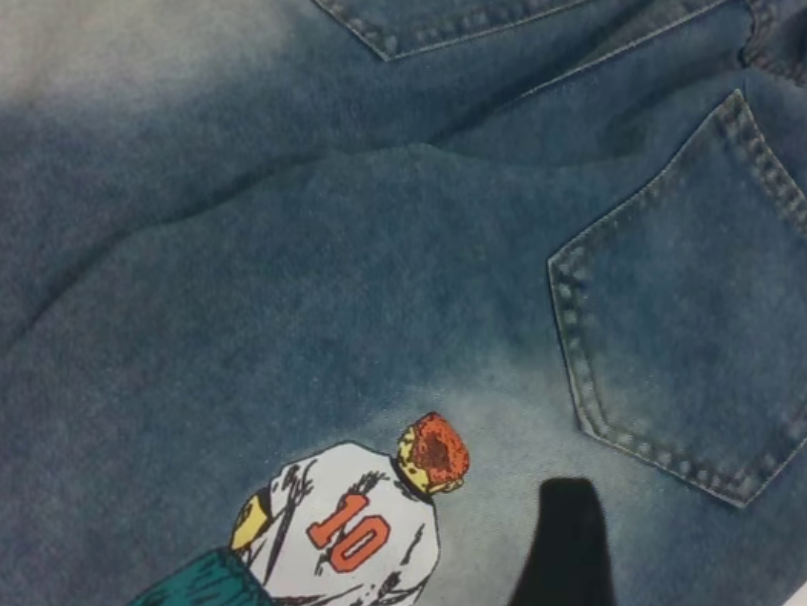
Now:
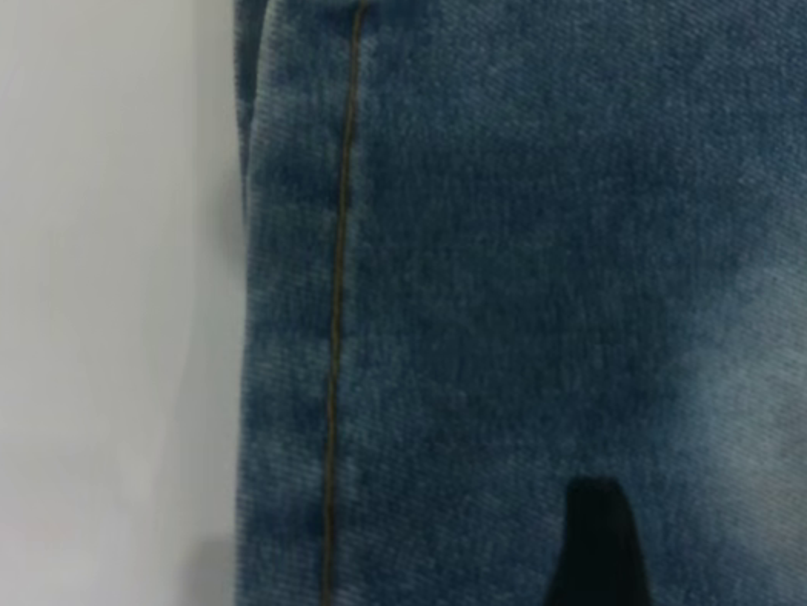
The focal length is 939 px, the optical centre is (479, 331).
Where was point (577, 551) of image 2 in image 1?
on the gripper
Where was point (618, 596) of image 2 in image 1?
on the gripper
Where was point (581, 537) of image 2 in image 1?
on the gripper
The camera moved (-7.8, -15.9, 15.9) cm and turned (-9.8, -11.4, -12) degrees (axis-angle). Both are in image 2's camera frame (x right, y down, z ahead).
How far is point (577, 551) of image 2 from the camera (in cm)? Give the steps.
Same point in image 1: it moves with the camera, so can't triangulate
Estimated depth ≈ 10.5 cm
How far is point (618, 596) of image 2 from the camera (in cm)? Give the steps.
Same point in image 1: it moves with the camera, so can't triangulate
Estimated depth ≈ 9.6 cm
